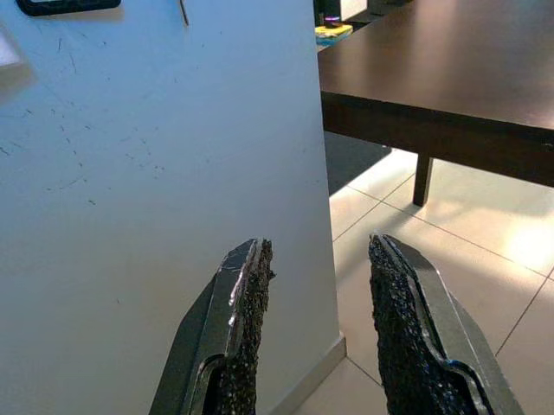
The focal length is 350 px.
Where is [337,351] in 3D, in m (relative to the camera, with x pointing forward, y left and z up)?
(0.845, -0.134, -0.348)

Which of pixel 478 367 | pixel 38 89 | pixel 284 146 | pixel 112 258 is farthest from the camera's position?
pixel 284 146

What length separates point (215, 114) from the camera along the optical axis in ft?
1.262

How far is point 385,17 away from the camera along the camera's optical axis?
79.8 cm

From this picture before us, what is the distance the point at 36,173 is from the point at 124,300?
16.5 cm

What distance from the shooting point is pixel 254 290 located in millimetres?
93

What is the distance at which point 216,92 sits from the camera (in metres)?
0.375

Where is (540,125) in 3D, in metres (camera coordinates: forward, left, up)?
(0.346, -0.256, 0.080)

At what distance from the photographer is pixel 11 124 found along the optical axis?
0.267m

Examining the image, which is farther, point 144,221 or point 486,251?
point 486,251

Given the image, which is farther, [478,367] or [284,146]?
[284,146]

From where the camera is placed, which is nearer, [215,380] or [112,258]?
[215,380]

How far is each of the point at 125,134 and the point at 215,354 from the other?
0.308 meters

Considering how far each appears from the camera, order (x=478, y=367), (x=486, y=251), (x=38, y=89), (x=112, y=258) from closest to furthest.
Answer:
(x=478, y=367)
(x=38, y=89)
(x=112, y=258)
(x=486, y=251)

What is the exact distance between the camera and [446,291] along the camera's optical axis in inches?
3.06

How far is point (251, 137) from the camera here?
430 mm

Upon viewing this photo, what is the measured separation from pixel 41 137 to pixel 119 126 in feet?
0.206

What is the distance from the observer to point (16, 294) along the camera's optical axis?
0.311 meters

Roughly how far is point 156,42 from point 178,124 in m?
0.078

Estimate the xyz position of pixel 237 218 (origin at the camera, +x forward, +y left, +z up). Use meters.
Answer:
(0.461, 0.057, -0.015)

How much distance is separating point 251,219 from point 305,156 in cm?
12.1

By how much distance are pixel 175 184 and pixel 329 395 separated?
685mm

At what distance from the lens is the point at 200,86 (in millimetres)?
361
